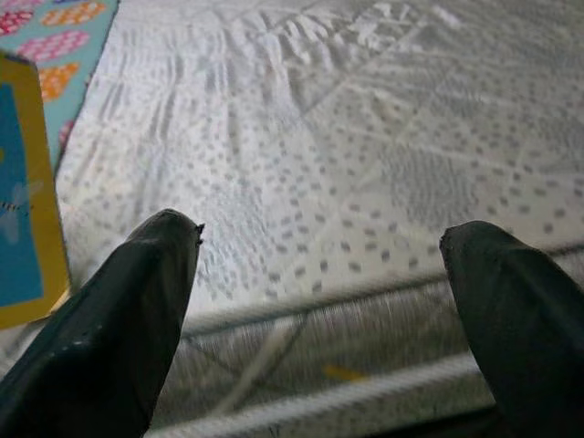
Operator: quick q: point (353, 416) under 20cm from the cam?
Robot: No.
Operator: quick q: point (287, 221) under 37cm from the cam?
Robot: Yes.
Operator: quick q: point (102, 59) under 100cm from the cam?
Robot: Yes.
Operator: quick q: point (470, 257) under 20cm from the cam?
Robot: Yes.
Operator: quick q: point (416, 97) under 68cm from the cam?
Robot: Yes.
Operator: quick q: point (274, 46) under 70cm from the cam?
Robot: Yes.
